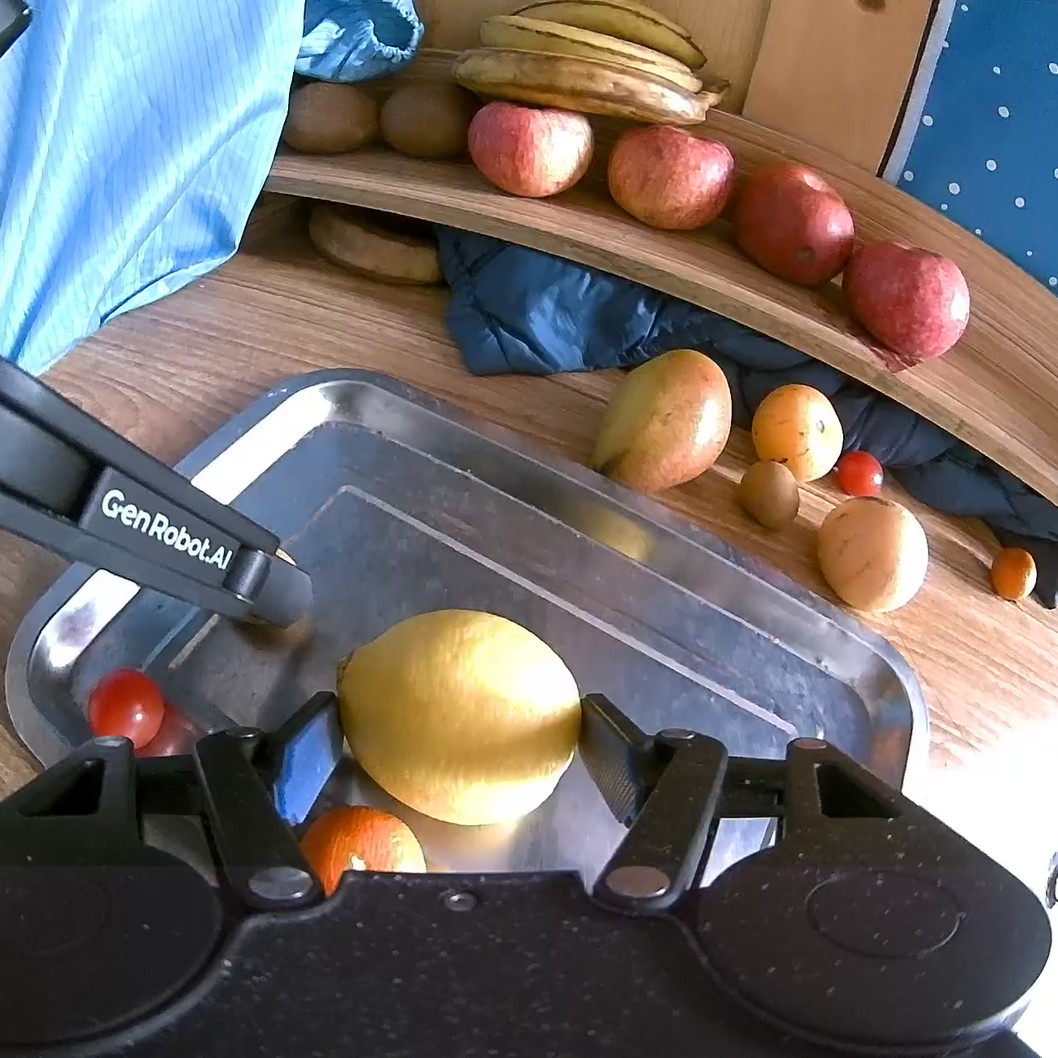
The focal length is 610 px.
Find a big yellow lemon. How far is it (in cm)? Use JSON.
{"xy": [460, 710], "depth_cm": 12.4}
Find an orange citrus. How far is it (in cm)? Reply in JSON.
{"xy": [347, 839], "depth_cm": 13.7}
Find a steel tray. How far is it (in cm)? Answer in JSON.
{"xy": [405, 504], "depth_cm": 23.6}
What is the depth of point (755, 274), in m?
0.26
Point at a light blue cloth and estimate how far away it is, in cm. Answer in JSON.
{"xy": [102, 170], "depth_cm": 23.9}
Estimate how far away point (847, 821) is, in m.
0.06
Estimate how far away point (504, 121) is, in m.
0.24
